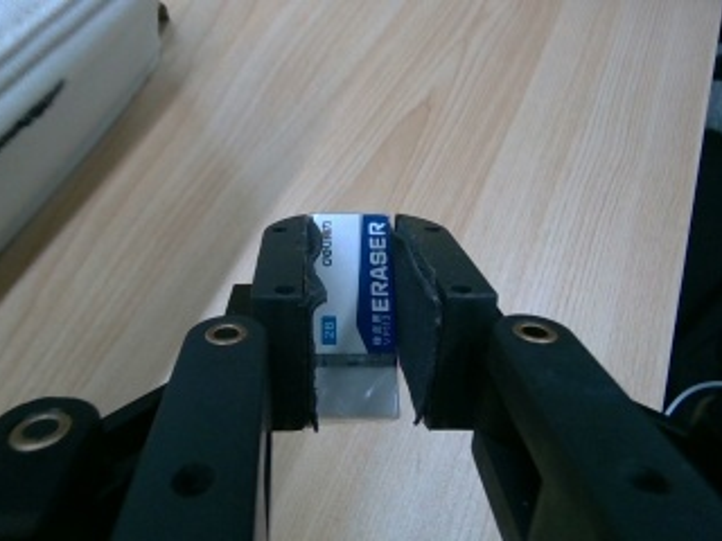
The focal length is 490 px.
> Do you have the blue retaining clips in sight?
No.
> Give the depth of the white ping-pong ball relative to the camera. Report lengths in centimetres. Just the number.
Not found.
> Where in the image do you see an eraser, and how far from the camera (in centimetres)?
<357, 309>, 10.7 cm
